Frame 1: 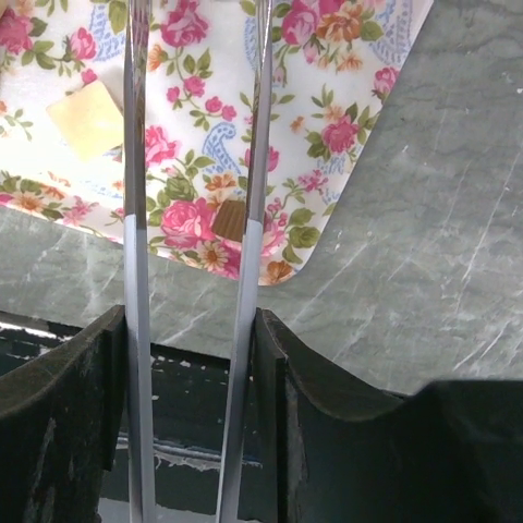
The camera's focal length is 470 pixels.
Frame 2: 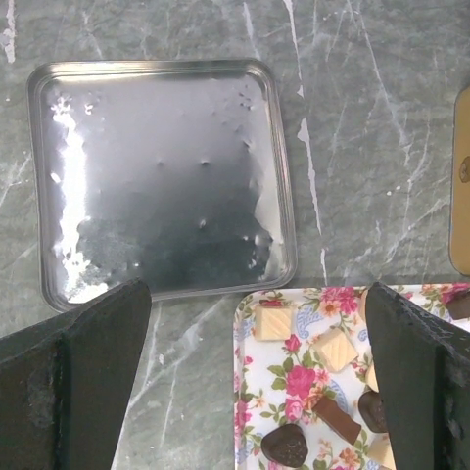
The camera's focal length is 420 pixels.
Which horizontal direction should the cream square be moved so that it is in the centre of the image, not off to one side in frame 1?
right
